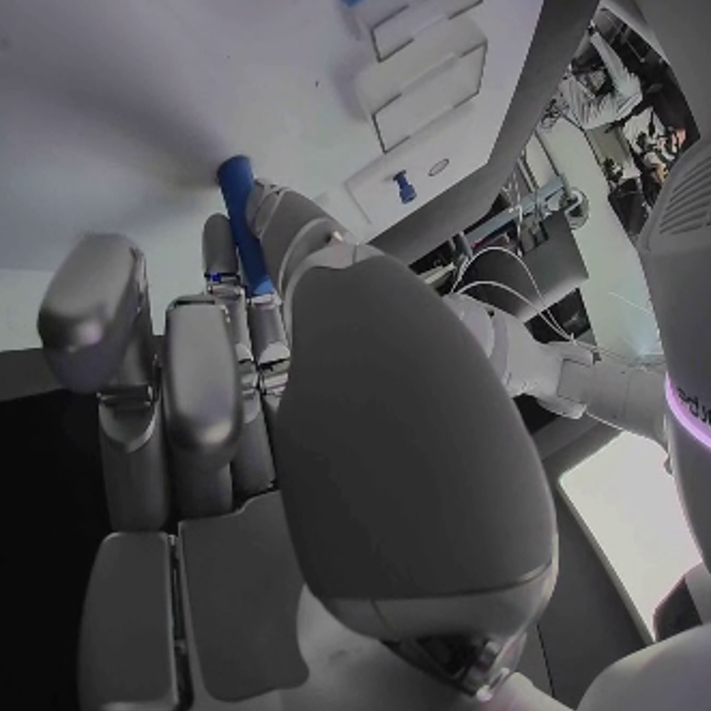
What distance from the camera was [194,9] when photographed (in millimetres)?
49

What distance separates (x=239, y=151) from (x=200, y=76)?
41 millimetres

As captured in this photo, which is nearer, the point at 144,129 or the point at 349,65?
the point at 144,129

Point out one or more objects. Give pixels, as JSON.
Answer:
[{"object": "blue peg", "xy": [239, 220]}]

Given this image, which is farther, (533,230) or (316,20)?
(533,230)

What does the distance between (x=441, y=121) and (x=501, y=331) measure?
34.6 cm

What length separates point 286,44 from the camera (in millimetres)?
79

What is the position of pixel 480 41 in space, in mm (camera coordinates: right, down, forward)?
(65, -118, 99)

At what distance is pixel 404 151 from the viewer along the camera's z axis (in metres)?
0.184

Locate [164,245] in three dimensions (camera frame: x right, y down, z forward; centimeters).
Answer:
(-10.2, -4.5, 12.7)

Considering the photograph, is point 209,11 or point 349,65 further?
point 349,65

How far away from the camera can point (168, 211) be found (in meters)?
0.106

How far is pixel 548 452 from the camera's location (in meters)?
2.509

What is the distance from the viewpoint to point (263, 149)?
0.118 meters

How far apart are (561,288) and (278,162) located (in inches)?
67.62

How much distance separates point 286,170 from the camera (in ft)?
0.477

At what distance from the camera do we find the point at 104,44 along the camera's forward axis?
0.036 meters

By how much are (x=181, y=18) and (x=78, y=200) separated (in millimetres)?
63
